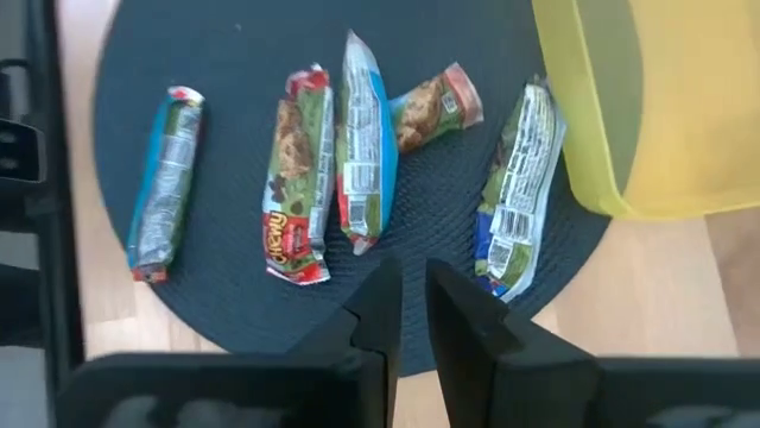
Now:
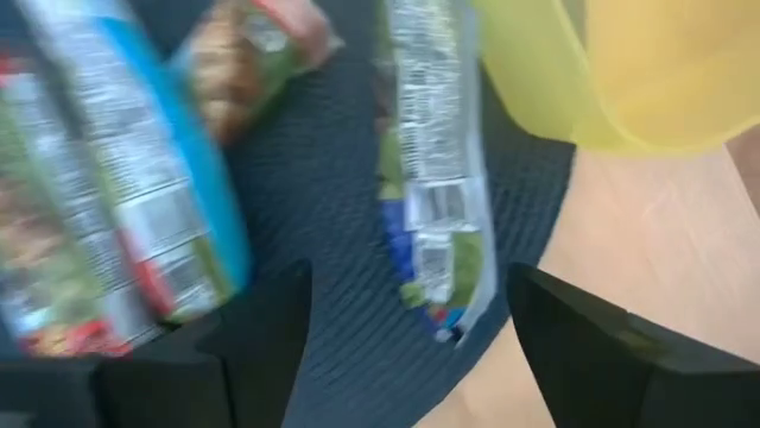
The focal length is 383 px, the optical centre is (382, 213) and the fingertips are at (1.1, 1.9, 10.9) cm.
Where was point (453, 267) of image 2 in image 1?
[509, 261]
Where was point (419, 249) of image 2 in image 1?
[493, 244]
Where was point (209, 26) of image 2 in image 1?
[421, 90]
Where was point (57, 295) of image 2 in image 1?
[291, 198]
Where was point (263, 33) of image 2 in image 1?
[449, 101]
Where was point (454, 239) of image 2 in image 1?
[515, 246]
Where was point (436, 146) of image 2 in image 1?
[521, 190]
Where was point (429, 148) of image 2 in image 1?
[517, 189]
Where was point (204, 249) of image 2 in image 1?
[373, 201]
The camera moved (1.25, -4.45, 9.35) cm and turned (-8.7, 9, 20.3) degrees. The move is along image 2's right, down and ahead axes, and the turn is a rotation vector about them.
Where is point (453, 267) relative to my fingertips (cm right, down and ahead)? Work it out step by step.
Same point in image 1: (509, 261)
Lens distortion: small
Corrected for the turn = (509, 261) rotated by (8.7, -9, -20.3) degrees = (444, 168)
Parallax in y = 168 - 267 = -99 px
Pixels from centre = 168 - 213 = -45 px
Depth = (focal length * move down - pixels from centre * move ahead) / parallax = (383 * (-4.45) - (-45) * 9.35) / (-99) = (-1704.35 - (-420.75)) / (-99) = -1283.6 / (-99) = 13.0 cm
Right of the camera = (x - centre x) * depth / focal length = (453 - 382) * 13.0 / 383 = 2.4 cm
Down from the camera = (y - centre y) * depth / focal length = (267 - 213) * 13.0 / 383 = 1.8 cm
Offset = (right, down, depth) - fingertips = (2.4, 1.8, 13.0) - (1.1, 1.9, 10.9) = (1.3, -0.1, 2.1) cm
Between the fingers? no
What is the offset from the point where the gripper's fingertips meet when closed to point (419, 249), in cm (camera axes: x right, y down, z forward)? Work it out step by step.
Same point in image 1: (493, 244)
Lens distortion: small
Corrected for the turn = (493, 244) rotated by (8.7, -9, -20.3) degrees = (425, 158)
Parallax in y = 158 - 249 = -91 px
Pixels from centre = 158 - 213 = -55 px
Depth = (focal length * move down - pixels from centre * move ahead) / parallax = (383 * (-4.45) - (-55) * 9.35) / (-91) = (-1704.35 - (-514.25)) / (-91) = -1190.1 / (-91) = 13.1 cm
Right of the camera = (x - centre x) * depth / focal length = (419 - 382) * 13.1 / 383 = 1.3 cm
Down from the camera = (y - centre y) * depth / focal length = (249 - 213) * 13.1 / 383 = 1.2 cm
Offset = (right, down, depth) - fingertips = (1.3, 1.2, 13.1) - (1.1, 1.9, 10.9) = (0.2, -0.7, 2.2) cm
Between the fingers? no
